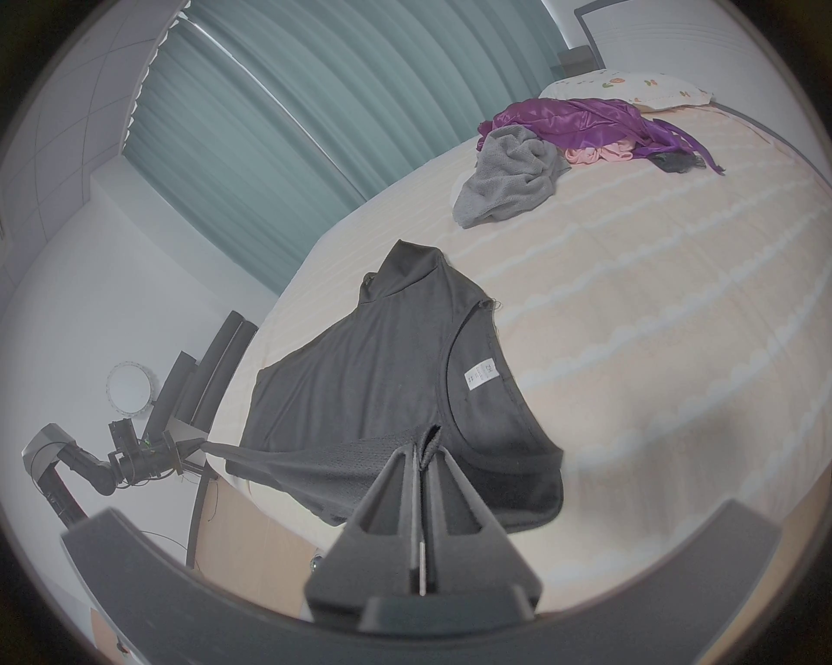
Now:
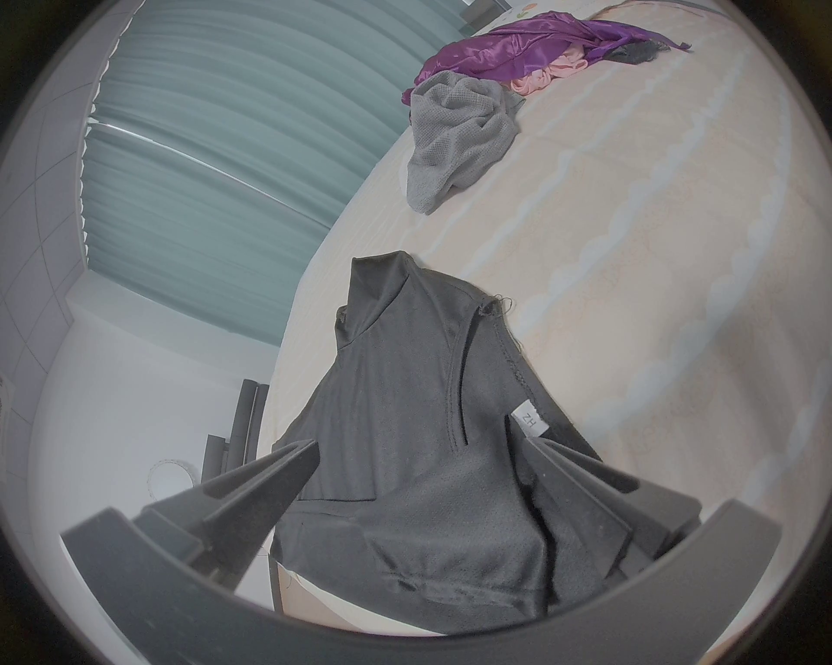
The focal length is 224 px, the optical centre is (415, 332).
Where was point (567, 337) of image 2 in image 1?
[525, 332]
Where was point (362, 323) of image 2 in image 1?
[386, 290]
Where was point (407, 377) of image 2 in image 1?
[415, 334]
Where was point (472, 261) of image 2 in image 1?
[484, 273]
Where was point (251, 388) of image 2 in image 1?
[235, 321]
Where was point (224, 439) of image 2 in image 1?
[195, 361]
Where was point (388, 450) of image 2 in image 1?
[386, 379]
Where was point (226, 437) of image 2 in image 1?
[198, 359]
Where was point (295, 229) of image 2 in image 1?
[333, 189]
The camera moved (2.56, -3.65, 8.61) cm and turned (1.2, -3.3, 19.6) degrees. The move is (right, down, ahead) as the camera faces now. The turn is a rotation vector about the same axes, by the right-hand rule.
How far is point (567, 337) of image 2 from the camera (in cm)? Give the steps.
Match in image 1: (525, 332)
Lens distortion: too large to triangulate
Estimated depth ≈ 11.5 cm
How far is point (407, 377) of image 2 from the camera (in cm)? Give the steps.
Match in image 1: (415, 334)
Lens distortion: small
With the camera's turn undone = (415, 334) rotated by (-1.2, 3.3, -19.6) degrees = (429, 336)
Shift in y = 336 − 377 = -41 px
Pixels from centre = 336 − 332 = 4 px
Depth = (focal length × move down − pixels from centre × move ahead) / shift = (224 × (-3.65) − 4 × 8.61) / (-41) = (-817.6 − 34.44) / (-41) = -852.04 / (-41) = 20.8 cm
